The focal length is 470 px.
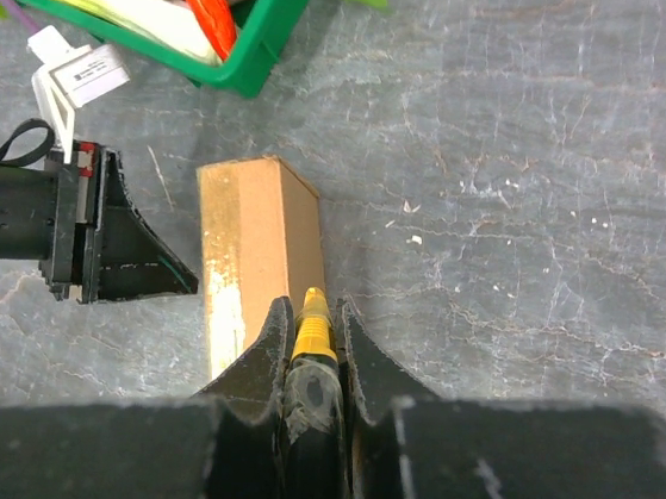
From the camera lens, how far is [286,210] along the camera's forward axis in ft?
0.915

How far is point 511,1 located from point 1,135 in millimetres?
496

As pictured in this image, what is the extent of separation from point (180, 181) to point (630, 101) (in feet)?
1.141

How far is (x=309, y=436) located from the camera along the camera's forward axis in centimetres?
8.1

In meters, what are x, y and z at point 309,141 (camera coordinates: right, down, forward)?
(-0.019, -0.087, 0.376)

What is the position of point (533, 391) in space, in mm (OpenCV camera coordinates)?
(132, 93, 306)

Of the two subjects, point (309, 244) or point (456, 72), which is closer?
point (309, 244)

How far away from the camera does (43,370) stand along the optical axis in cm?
41.5

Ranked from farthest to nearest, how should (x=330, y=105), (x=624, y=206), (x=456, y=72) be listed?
(x=330, y=105)
(x=456, y=72)
(x=624, y=206)

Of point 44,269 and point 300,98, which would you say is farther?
point 300,98

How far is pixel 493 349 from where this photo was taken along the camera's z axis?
317mm

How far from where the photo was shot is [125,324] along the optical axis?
0.398 metres

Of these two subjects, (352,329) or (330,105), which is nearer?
(352,329)

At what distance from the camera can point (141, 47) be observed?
14.14 inches

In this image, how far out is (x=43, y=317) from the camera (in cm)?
42.3

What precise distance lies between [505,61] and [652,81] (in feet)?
0.314

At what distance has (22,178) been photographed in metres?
0.266

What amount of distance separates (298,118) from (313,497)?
0.339 meters

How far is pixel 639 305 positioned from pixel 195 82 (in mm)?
374

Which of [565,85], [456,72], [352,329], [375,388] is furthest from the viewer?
[456,72]

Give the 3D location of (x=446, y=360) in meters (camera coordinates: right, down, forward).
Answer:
(0.078, 0.077, 0.324)

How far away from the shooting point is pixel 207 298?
0.276 meters

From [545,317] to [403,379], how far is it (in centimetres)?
26.0
